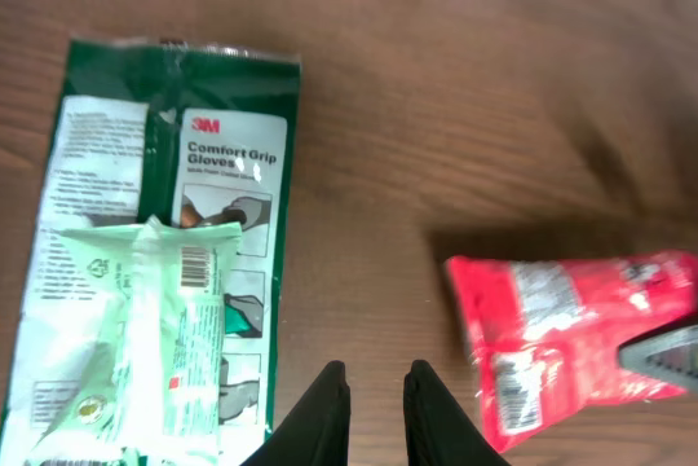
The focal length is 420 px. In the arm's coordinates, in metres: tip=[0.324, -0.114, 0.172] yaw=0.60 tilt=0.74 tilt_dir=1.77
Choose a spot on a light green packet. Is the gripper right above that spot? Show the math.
Light green packet: at (142, 409)
Where the gripper would land: (278, 346)
Gap right in the image ~ -0.064 m
Gap up in the image ~ -0.026 m
Image right, in the arm's axes = (cos(yaw), sin(yaw)) = (cos(0.60), sin(0.60)) = (0.825, 0.565)
Image up, in the arm's axes = (-sin(yaw), cos(yaw)) = (-0.565, 0.825)
Move = gap right * image right + gap up * image up = -0.064 * (0.825, 0.565) + (-0.026) * (-0.565, 0.825) = (-0.038, -0.058) m
Target = tip + move = (0.324, -0.114) + (-0.038, -0.058) = (0.286, -0.172) m
Distance to move = sqrt((-0.038)**2 + (-0.058)**2) = 0.069 m
Lined up (within 0.02 m)? 0.069 >= 0.02, so no
